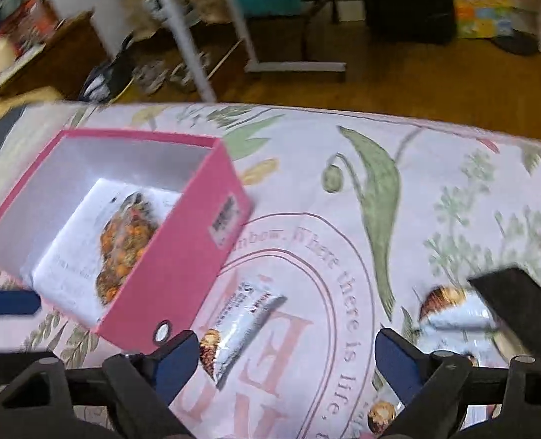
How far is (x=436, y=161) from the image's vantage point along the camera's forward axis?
15.26 inches

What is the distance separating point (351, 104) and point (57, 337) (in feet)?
3.50

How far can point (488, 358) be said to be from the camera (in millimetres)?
247

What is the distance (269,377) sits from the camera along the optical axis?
0.29 m

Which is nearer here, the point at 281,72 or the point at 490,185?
the point at 490,185

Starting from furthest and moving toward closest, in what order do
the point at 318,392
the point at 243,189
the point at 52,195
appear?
the point at 52,195, the point at 243,189, the point at 318,392

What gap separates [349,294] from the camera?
1.045ft

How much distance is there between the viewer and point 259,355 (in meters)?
0.31

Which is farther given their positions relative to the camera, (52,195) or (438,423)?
(52,195)

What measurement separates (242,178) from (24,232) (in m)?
0.31

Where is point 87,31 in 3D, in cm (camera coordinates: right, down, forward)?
(-67.6, -71.0, 113.4)

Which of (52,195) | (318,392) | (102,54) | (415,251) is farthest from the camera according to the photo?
(102,54)

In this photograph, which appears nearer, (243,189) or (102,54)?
(243,189)

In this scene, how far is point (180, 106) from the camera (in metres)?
0.61

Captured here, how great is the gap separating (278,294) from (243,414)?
115mm

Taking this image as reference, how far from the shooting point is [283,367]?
297 mm

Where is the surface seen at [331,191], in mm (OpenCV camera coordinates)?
(65, -31, 396)

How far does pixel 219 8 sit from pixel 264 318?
1420mm

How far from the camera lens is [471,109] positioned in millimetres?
1026

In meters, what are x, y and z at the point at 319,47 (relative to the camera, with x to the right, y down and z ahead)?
(0.194, -0.717, 1.419)

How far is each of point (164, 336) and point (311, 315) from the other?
133 millimetres

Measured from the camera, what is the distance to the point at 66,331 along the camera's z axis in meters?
0.39

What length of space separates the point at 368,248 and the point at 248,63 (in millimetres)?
1176
